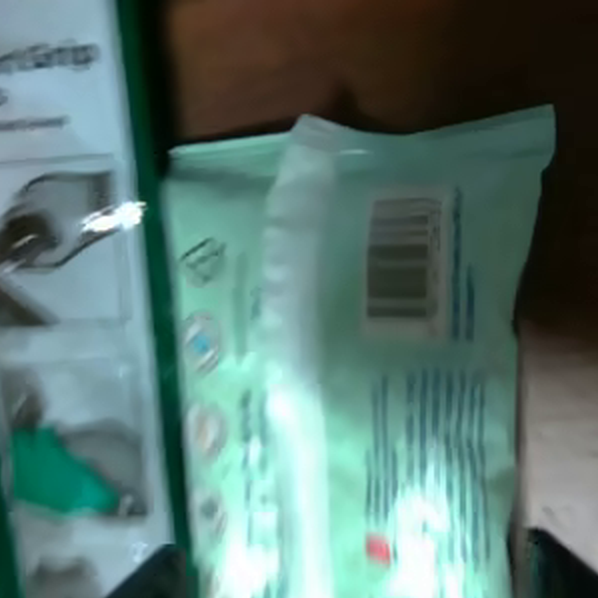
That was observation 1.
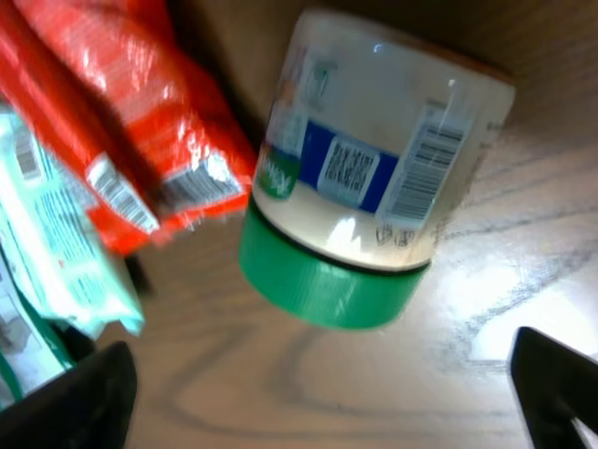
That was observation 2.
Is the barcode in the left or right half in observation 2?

left

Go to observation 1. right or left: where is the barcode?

right

